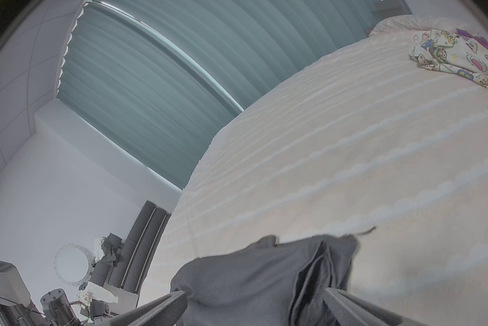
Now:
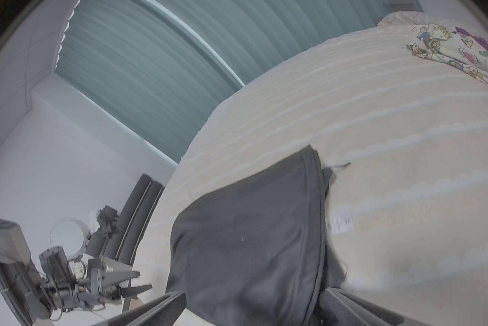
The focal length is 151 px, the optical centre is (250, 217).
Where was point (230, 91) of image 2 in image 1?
[229, 116]
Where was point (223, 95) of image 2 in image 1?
[223, 120]
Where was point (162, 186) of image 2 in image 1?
[166, 213]
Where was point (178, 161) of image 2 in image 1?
[181, 189]
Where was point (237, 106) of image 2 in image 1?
[237, 134]
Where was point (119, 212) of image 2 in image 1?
[124, 240]
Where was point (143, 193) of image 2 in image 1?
[147, 220]
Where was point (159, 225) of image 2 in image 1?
[162, 267]
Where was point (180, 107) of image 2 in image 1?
[181, 134]
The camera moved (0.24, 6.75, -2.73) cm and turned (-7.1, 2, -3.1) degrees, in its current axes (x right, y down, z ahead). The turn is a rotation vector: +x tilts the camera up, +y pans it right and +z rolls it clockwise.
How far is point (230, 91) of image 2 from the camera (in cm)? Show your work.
Same point in image 1: (229, 116)
Lens distortion: too large to triangulate
Estimated depth ≈ 126.1 cm
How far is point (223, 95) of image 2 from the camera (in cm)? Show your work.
Same point in image 1: (223, 120)
Lens distortion: too large to triangulate
Estimated depth ≈ 129.7 cm
